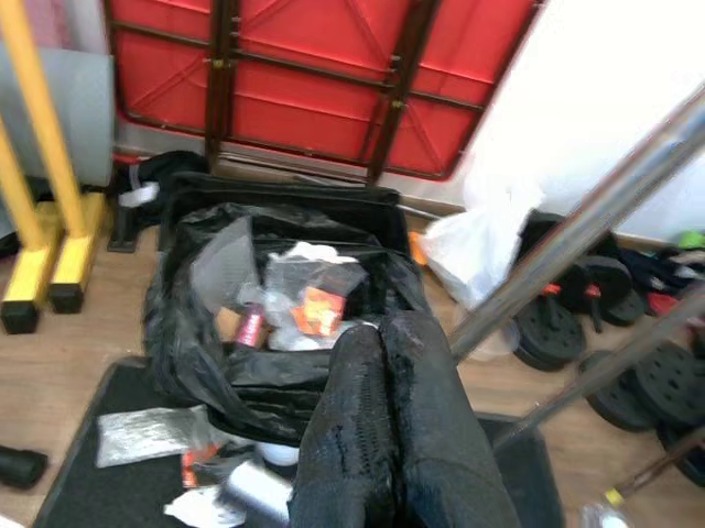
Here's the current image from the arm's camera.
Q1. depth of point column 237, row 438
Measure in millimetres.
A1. It's about 813 mm away.

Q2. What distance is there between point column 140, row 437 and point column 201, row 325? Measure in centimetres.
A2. They're about 26.7 cm apart.

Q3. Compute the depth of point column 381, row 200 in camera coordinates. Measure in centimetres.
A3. Depth: 94.4 cm.

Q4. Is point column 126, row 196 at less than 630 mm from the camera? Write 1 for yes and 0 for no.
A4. 0

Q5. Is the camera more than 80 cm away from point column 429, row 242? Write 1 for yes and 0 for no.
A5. 1

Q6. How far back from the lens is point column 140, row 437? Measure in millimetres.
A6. The camera is 777 mm from point column 140, row 437.

